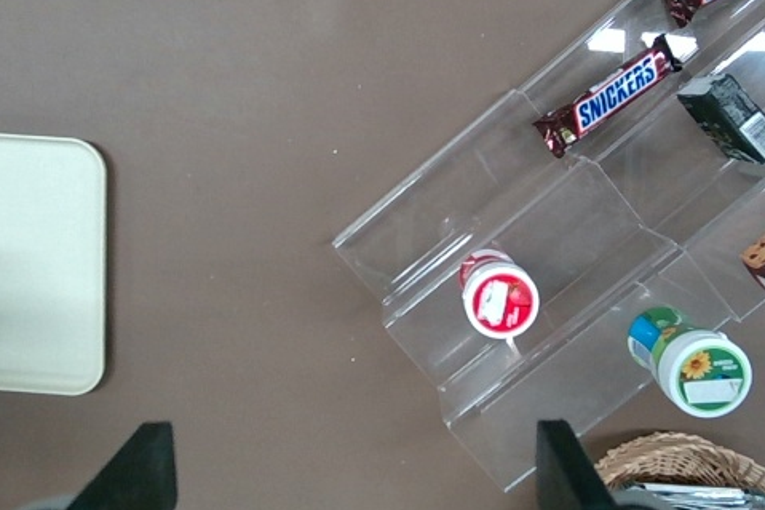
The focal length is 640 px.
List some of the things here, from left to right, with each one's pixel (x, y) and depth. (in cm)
1. white red round container: [500, 299]; 41.3 cm
2. chocolate candy bar: [564, 127]; 52.9 cm

